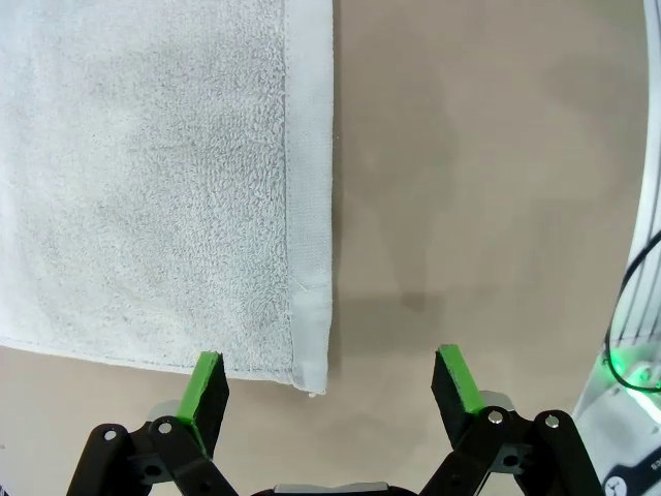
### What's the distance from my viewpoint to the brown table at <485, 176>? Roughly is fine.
6 in

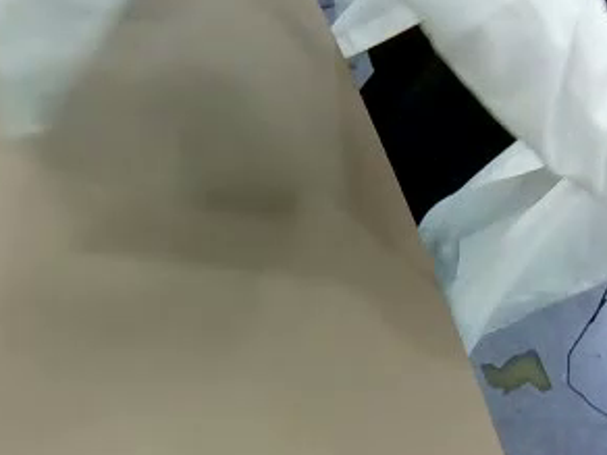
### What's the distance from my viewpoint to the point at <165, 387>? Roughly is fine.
24 in

